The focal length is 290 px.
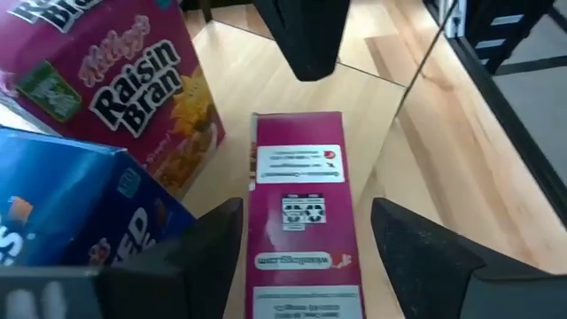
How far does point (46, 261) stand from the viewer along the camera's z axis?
58 millimetres

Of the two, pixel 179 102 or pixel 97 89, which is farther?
pixel 179 102

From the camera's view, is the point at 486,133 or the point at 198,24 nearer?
the point at 486,133

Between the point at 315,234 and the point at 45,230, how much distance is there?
0.084 meters

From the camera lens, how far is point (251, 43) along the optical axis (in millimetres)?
268

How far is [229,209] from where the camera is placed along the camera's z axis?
0.301 feet

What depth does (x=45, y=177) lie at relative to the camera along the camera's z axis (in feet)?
0.210

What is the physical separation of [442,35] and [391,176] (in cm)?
20.9

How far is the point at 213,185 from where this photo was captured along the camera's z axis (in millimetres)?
202

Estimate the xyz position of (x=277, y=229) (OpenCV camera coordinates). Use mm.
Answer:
(-3, 27, 115)

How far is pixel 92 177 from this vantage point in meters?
0.065

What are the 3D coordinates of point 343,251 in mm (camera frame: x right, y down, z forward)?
(22, 34, 110)

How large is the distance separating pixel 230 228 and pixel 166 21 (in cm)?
9.7

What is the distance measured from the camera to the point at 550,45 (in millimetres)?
1501

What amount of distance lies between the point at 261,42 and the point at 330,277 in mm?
228

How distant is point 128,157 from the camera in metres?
0.072

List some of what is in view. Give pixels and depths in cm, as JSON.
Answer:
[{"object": "pink box", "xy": [302, 195], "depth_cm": 12.1}]

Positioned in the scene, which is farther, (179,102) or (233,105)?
(233,105)
